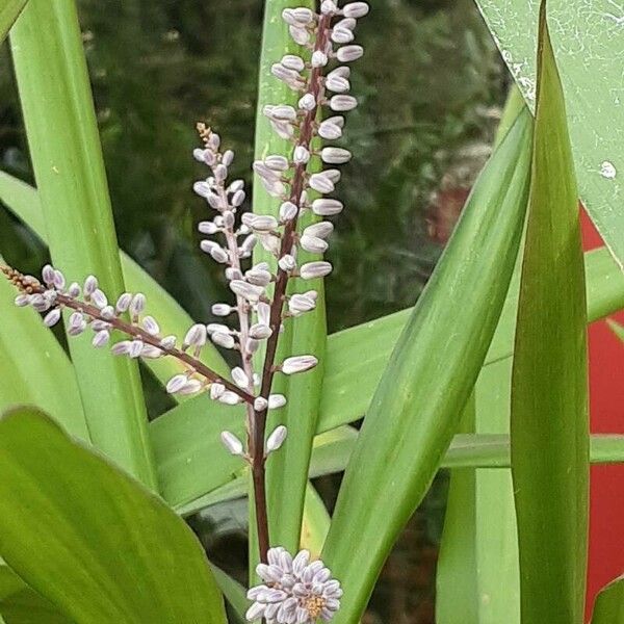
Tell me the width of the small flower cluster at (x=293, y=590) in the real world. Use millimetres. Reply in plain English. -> About 48 mm, judging by the image.
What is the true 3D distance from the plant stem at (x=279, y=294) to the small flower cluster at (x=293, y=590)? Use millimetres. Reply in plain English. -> roughly 171 mm
